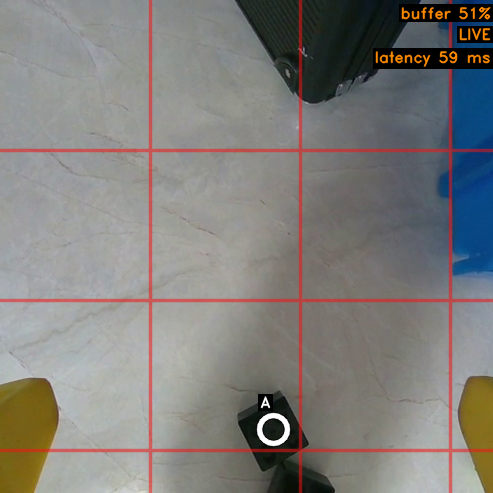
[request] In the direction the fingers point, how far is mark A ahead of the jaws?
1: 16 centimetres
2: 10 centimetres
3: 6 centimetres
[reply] 2
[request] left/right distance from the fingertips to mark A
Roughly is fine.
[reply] right 1 centimetre
